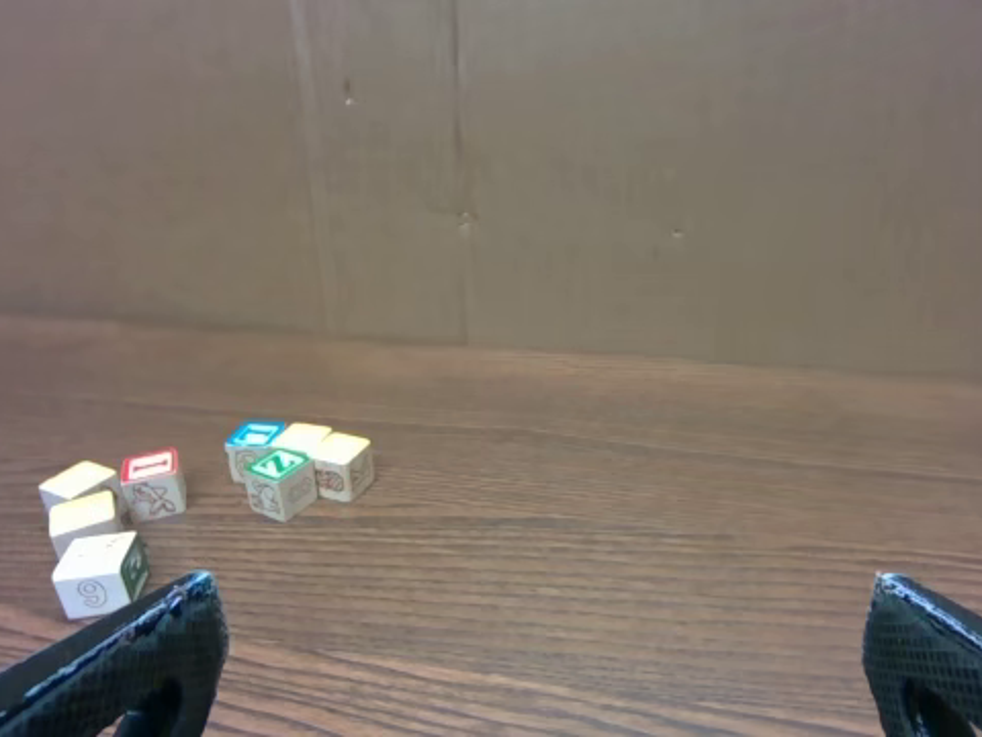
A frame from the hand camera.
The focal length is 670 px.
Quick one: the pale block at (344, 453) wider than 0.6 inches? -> yep
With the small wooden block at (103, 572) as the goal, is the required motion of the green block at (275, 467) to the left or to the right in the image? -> left
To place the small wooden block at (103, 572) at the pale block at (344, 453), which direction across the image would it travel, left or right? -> right
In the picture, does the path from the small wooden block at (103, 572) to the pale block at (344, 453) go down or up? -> up
